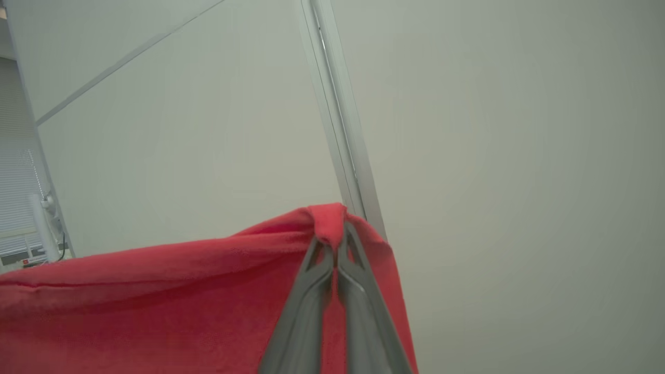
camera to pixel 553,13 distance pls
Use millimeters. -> 373 mm.
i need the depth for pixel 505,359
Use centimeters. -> 46.0 cm.
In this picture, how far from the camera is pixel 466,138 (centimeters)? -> 44.2 cm.
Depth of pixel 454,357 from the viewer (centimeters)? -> 49.4 cm.
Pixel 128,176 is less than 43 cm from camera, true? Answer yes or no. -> No.
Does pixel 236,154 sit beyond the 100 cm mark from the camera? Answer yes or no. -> No.
